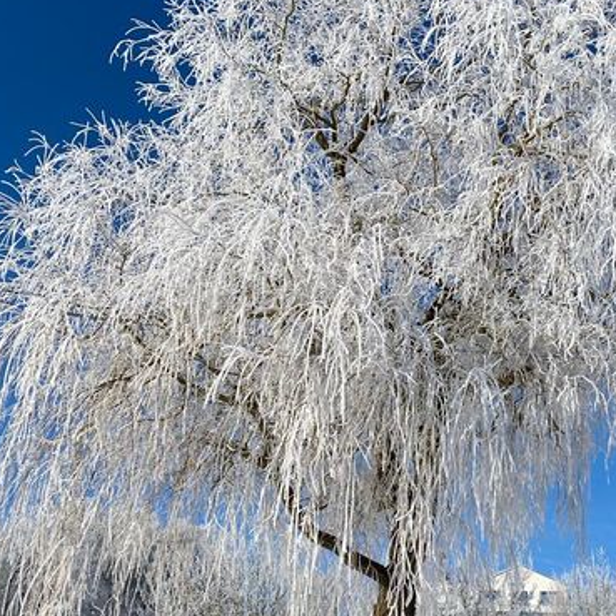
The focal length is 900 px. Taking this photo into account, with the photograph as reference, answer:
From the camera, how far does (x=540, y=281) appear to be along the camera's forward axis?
618cm

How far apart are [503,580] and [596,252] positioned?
298 cm

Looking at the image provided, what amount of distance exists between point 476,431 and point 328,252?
1.61m

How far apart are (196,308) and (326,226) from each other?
110 centimetres

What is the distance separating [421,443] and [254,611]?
341 inches

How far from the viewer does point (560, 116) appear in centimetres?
656

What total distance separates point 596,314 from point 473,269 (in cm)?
95

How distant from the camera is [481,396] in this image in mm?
5635

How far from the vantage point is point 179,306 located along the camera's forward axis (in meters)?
6.52

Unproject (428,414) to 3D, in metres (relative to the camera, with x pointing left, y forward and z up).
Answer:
(-0.80, 5.97, -0.71)

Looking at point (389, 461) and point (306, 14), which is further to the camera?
point (306, 14)

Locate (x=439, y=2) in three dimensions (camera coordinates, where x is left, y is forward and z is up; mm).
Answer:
(-1012, 6958, 2333)

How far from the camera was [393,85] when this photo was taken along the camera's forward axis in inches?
297

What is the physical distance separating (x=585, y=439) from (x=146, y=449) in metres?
3.34

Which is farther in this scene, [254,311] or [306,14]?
[306,14]

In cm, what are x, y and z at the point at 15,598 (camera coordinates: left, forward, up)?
(226, 711, -226)

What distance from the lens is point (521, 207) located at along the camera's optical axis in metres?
6.77

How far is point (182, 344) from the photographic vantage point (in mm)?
6578

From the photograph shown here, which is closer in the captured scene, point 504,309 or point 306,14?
point 504,309

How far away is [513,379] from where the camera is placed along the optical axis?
6.73 metres

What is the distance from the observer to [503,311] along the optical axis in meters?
6.46
